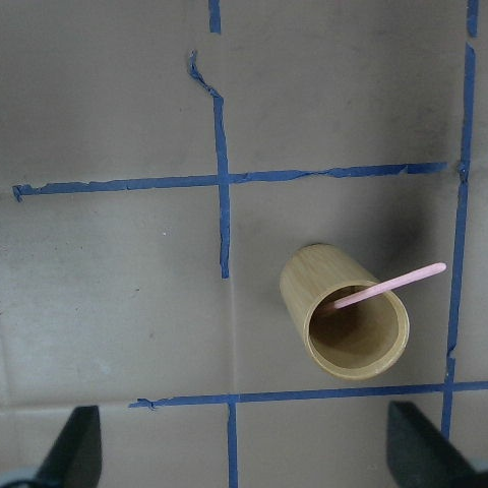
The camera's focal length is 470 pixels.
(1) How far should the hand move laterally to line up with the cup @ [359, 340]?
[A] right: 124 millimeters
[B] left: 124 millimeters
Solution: A
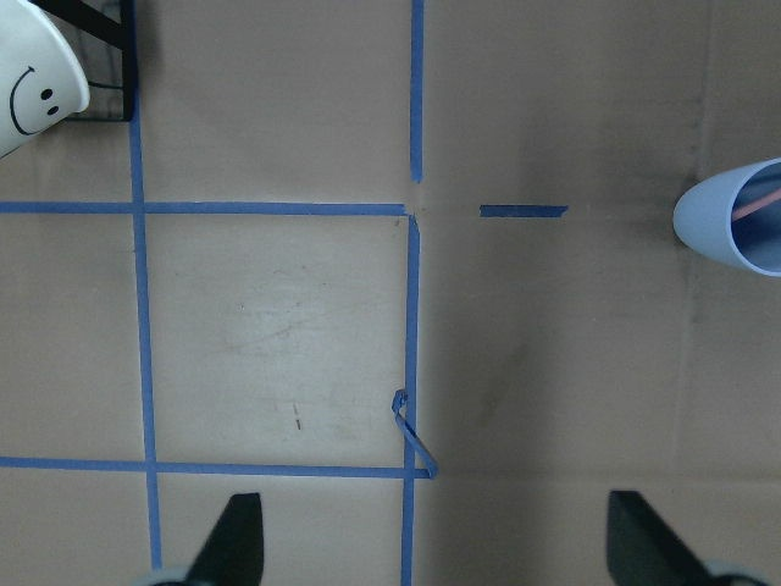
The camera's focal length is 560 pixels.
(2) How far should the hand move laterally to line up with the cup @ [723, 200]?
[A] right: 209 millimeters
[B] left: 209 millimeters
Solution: A
